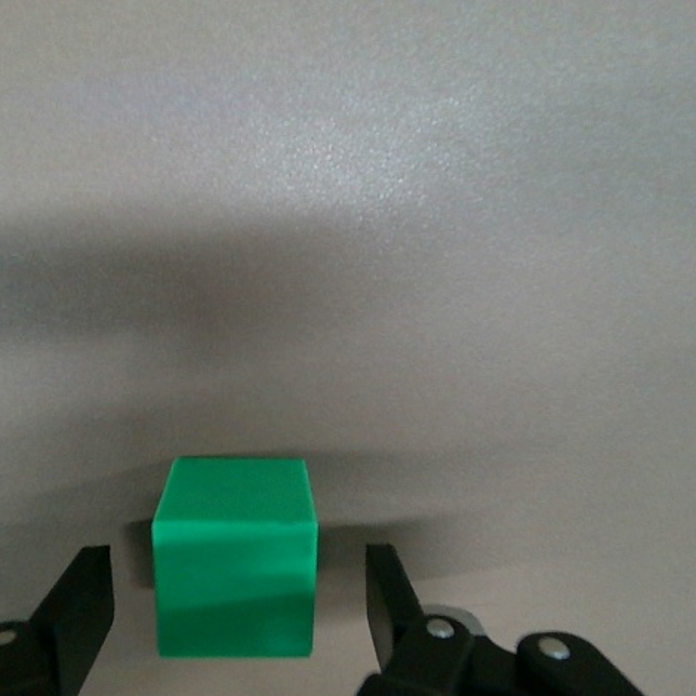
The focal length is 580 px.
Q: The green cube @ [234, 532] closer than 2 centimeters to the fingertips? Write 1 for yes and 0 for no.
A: 0
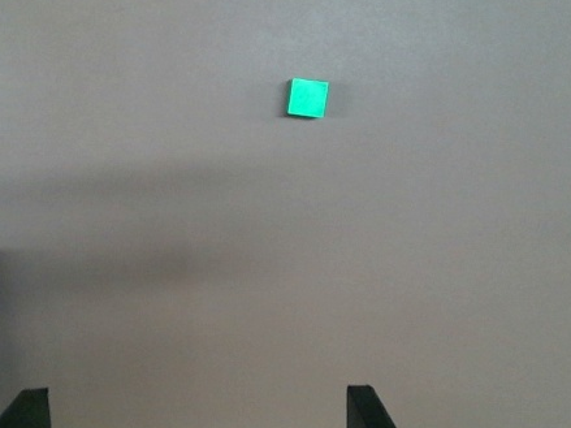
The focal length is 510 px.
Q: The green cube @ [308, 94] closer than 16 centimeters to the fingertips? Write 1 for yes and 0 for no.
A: 0
